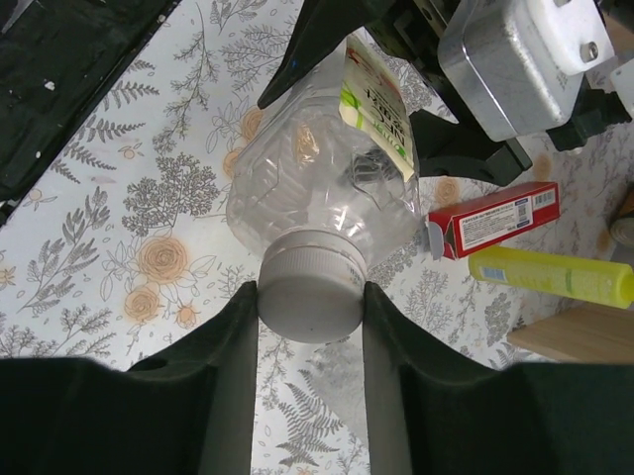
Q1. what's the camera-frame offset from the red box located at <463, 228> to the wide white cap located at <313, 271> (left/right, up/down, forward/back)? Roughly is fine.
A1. left 16 centimetres, down 3 centimetres, back 30 centimetres

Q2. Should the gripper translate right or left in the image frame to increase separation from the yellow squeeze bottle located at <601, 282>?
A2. left

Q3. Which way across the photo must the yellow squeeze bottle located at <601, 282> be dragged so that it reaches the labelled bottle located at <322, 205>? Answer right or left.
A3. left

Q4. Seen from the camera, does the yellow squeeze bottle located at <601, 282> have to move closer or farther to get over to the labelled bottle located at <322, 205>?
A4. closer

